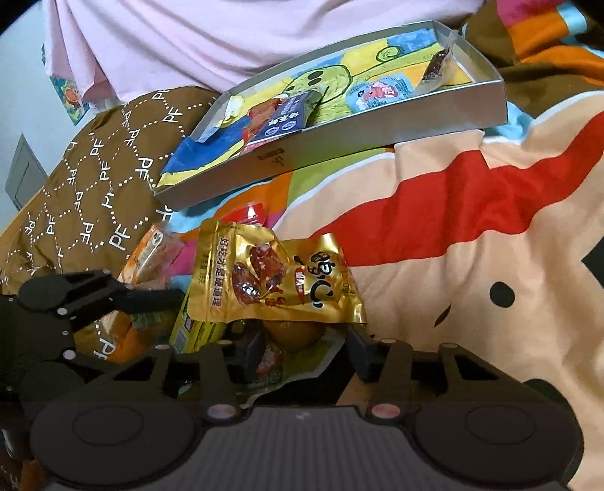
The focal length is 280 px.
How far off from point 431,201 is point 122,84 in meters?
0.623

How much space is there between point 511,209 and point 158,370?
0.596 feet

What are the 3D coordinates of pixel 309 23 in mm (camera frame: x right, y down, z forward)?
(9, -356, 305)

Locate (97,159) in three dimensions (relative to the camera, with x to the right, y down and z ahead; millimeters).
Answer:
(-344, -172, 349)

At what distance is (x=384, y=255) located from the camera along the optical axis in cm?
16.4

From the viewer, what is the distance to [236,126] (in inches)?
13.89

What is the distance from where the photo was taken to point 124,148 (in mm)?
326

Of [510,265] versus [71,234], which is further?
[71,234]

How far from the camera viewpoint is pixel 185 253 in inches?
9.97

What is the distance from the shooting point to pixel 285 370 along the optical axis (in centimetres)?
16.5

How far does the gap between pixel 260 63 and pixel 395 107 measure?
12.87 inches

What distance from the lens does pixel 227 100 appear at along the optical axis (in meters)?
0.392

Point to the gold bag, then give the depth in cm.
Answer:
[279, 280], 13.3 cm

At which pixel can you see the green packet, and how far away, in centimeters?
(291,366), 16.5 centimeters

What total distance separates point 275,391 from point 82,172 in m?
0.467

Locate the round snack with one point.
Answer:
(295, 334)

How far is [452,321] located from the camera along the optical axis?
11.2 cm

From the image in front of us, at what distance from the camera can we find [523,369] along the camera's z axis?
0.251 ft

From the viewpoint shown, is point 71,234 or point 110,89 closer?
point 71,234

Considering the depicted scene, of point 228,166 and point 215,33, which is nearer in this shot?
point 228,166
